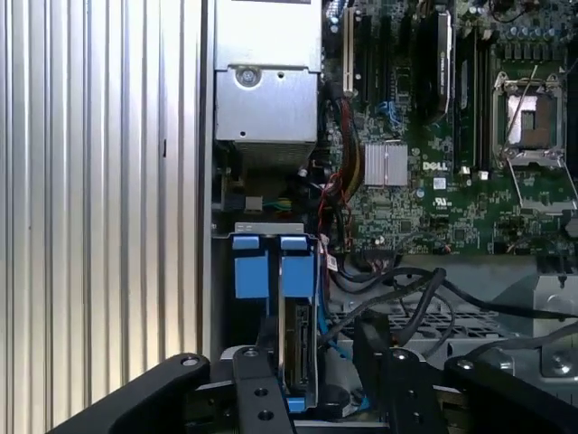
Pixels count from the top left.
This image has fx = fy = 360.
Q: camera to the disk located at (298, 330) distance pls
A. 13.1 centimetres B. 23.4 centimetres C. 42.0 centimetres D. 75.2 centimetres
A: B
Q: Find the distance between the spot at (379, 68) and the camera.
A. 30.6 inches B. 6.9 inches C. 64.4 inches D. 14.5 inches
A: D
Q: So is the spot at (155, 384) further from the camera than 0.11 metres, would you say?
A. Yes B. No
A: B
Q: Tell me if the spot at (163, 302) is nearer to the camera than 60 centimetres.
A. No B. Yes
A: B
